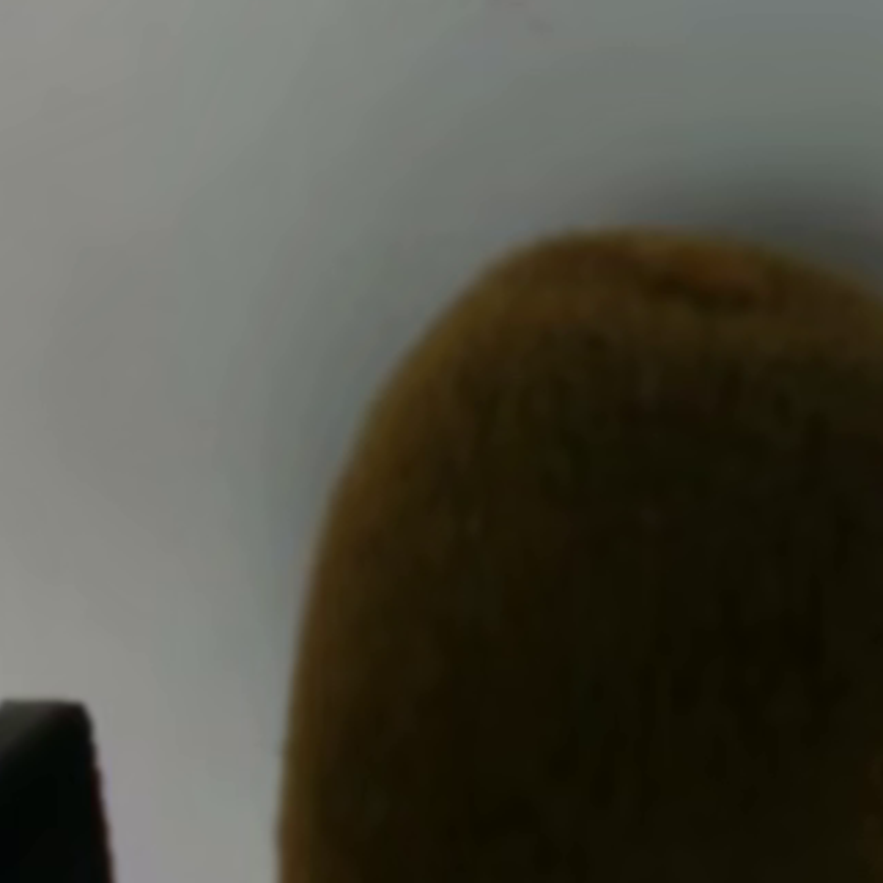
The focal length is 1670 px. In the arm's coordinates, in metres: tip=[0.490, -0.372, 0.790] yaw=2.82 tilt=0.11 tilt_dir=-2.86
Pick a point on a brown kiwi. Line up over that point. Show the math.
Brown kiwi: at (659, 618)
Spot straight below the gripper: (724, 769)
Offset right in the image: about -0.004 m
Offset up in the image: about 0.012 m
Image right, in the arm's axes = (cos(yaw), sin(yaw)) = (cos(2.82), sin(2.82)) = (-0.949, 0.316)
Image up, in the arm's axes = (-sin(yaw), cos(yaw)) = (-0.316, -0.949)
Move = offset right * image right + offset up * image up = -0.004 * (-0.949, 0.316) + 0.012 * (-0.316, -0.949) = (0.000, -0.013) m
Goal = tip + move = (0.490, -0.372) + (0.000, -0.013) = (0.490, -0.385) m
Distance to move = sqrt(0.000^2 + (-0.013)^2) = 0.013 m
Lined up to begin with (within 0.02 m)? 0.013 < 0.02, so yes
